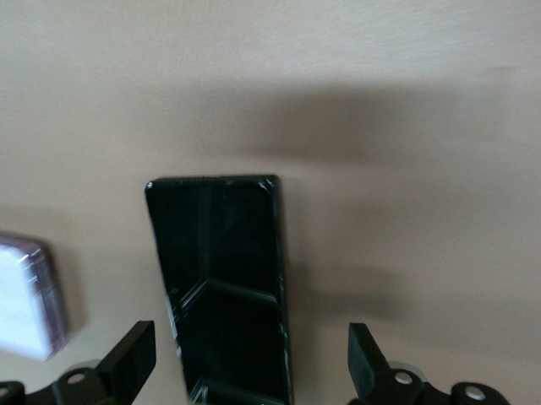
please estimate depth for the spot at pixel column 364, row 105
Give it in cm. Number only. 14.2
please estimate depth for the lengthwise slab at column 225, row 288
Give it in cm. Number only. 18.0
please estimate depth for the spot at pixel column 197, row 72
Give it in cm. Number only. 15.2
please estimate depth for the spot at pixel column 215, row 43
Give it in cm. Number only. 14.5
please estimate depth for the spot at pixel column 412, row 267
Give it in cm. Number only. 16.3
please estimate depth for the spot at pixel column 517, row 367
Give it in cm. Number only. 17.0
